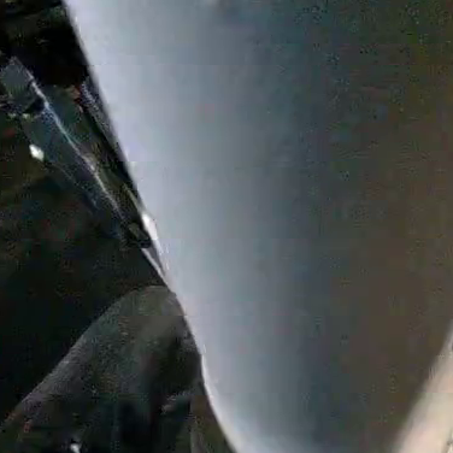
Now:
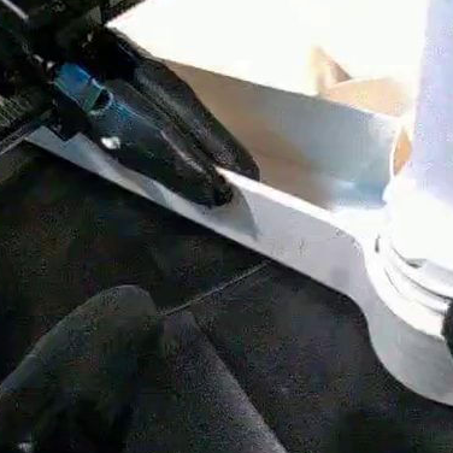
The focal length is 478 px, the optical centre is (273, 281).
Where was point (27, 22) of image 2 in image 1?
moved
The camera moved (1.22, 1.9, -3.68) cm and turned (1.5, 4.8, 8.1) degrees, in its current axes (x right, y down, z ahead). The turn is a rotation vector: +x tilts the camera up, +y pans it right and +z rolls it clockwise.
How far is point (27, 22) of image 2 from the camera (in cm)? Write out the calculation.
Match in image 1: it moved, so can't triangulate
Depth by eye ≈ 17.3 cm
